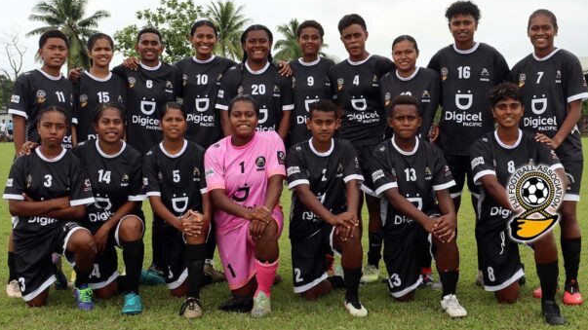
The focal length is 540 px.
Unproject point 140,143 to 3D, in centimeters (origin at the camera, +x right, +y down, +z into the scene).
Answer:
(-152, -21, 533)

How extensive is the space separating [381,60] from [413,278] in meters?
2.12

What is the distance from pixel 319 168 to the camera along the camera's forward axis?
452 cm

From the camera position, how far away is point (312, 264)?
178 inches

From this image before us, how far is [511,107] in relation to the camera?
13.9 feet

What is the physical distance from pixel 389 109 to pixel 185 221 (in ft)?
6.47

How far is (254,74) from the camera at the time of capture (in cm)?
534

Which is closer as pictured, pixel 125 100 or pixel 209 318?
pixel 209 318

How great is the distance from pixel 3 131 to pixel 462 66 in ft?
131

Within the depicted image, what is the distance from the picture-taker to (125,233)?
4.26 m

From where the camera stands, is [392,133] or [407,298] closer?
[407,298]

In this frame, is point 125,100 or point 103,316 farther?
point 125,100

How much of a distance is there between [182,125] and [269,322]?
1794mm

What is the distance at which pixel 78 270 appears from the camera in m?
4.28

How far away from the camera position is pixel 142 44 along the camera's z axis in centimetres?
536

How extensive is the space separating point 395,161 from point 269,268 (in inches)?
53.6

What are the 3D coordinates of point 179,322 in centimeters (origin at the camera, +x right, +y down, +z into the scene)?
(-82, 113, 384)

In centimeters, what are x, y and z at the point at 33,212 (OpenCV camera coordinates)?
(-207, 38, 425)

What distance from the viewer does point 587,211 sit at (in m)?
8.49

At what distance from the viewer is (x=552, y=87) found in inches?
179

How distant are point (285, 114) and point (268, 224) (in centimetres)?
158
